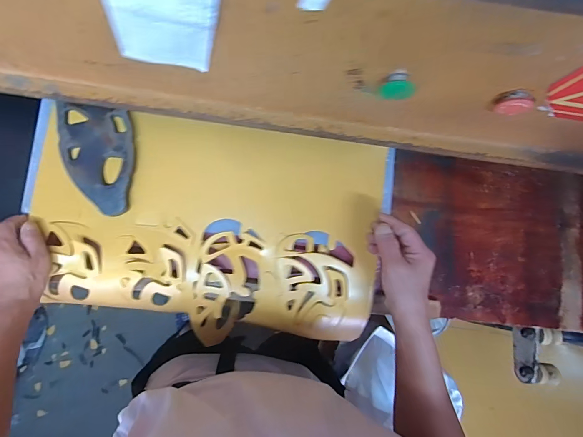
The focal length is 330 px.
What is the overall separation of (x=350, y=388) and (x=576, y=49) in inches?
52.02

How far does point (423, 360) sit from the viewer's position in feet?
1.38

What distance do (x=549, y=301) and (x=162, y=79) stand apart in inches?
30.88

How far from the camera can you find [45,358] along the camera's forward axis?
1.33 m

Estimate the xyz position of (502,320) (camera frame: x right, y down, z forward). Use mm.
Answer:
(393, 189, 608)

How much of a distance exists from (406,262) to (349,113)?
0.23 m

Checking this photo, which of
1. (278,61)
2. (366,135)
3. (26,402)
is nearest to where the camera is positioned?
(278,61)

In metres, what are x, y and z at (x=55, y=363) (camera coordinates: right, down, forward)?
(-0.971, 0.598, 1.346)

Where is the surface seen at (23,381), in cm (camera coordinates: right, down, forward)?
(-106.8, 65.0, 130.3)

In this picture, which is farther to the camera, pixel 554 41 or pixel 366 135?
pixel 366 135

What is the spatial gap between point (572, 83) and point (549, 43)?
87 mm

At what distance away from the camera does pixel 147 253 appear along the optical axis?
1.701 ft

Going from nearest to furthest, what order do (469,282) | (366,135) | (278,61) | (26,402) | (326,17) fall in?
(326,17) → (278,61) → (366,135) → (469,282) → (26,402)

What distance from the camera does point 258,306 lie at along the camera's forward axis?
1.798 feet

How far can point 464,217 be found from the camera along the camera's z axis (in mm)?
621

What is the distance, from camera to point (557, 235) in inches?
25.82

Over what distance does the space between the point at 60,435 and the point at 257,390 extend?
4.840 feet

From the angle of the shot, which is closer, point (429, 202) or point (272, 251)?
point (272, 251)

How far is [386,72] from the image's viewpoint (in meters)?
0.38

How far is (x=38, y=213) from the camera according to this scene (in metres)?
0.53

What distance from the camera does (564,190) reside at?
64.0 centimetres

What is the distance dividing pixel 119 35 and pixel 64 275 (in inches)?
14.72

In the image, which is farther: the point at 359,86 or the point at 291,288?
the point at 291,288
